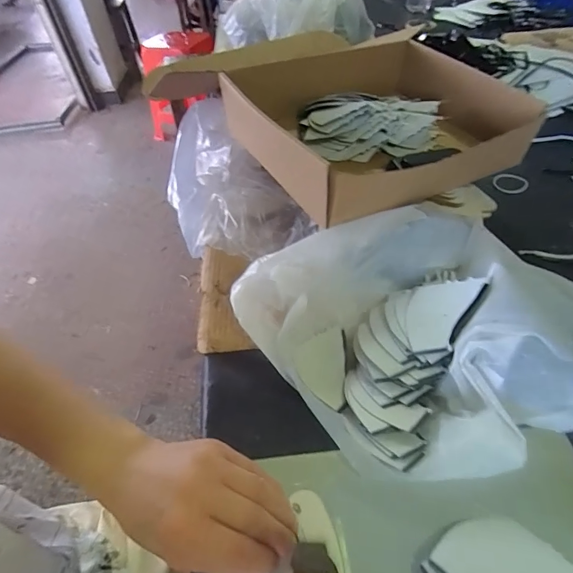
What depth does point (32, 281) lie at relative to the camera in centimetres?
154.7

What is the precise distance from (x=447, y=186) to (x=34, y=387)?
45.9cm

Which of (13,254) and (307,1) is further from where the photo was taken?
(13,254)

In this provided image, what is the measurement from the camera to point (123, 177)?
2019mm

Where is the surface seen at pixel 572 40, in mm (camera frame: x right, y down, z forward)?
(743, -640, 963)

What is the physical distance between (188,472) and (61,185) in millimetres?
2216

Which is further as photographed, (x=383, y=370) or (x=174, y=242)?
(x=174, y=242)

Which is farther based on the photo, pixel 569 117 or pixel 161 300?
pixel 161 300

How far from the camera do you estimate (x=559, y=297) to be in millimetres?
342

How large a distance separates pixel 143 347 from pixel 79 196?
3.601ft

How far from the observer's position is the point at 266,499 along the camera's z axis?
269 mm

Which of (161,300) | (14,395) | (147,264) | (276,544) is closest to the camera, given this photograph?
(276,544)

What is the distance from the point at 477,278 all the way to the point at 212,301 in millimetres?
292

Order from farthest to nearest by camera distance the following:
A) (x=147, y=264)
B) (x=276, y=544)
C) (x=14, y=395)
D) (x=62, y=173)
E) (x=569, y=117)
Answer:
(x=62, y=173) → (x=147, y=264) → (x=569, y=117) → (x=14, y=395) → (x=276, y=544)

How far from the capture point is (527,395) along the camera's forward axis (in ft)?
0.99

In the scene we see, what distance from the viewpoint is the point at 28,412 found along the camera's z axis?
0.30 metres

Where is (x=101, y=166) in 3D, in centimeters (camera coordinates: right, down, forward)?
(-101.9, -66.5, 215.5)

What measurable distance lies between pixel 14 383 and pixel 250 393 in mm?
194

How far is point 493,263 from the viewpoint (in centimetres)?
35.6

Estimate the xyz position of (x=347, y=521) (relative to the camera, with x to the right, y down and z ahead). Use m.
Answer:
(0.046, 0.176, 0.294)

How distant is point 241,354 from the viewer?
0.42 metres

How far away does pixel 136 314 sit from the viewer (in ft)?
4.56

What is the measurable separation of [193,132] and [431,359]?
466 mm
